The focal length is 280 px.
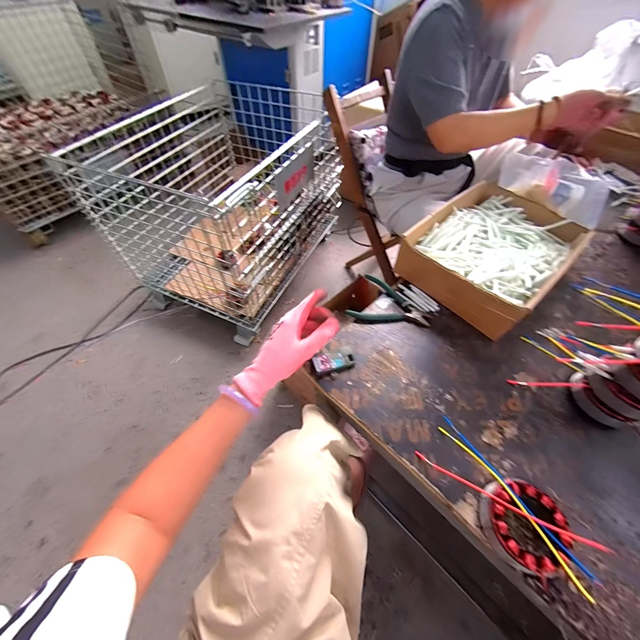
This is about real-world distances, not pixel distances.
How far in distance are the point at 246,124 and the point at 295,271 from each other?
27.21 inches

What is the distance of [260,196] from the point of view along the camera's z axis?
801mm

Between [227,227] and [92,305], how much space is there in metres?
1.01

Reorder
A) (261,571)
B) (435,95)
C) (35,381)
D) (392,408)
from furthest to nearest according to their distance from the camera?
1. (35,381)
2. (435,95)
3. (392,408)
4. (261,571)

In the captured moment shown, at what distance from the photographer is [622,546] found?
1.096 feet

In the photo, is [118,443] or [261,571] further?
[118,443]

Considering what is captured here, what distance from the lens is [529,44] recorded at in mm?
1076

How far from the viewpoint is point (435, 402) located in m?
0.43

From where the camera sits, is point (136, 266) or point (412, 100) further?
point (136, 266)

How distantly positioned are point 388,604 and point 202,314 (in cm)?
108.4

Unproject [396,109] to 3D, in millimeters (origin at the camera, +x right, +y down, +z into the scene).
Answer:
(216, -592, 797)

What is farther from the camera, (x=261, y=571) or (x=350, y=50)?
(x=350, y=50)

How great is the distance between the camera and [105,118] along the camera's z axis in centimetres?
144.0

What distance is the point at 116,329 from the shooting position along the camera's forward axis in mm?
1192

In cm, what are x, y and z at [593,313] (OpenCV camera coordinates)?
(52.2, -1.2, 54.1)

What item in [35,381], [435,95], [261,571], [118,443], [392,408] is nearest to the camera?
[261,571]

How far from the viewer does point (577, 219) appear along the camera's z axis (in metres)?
0.57

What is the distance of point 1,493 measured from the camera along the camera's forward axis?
0.85 metres

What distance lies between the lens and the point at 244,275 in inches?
33.77

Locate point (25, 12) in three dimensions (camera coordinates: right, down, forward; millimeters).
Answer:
(-1472, -1534, 1414)

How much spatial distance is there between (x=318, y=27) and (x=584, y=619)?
2.04 m

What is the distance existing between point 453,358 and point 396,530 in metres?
0.57

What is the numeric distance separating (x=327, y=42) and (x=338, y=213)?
82.1 cm
